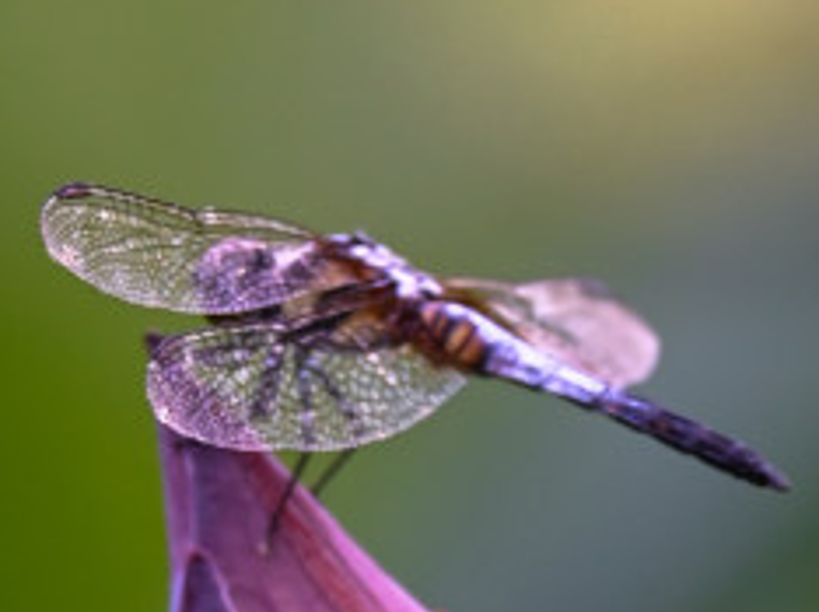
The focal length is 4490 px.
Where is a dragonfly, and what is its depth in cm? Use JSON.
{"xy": [351, 330], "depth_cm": 31.0}
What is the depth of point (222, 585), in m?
0.27
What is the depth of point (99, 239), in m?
0.33
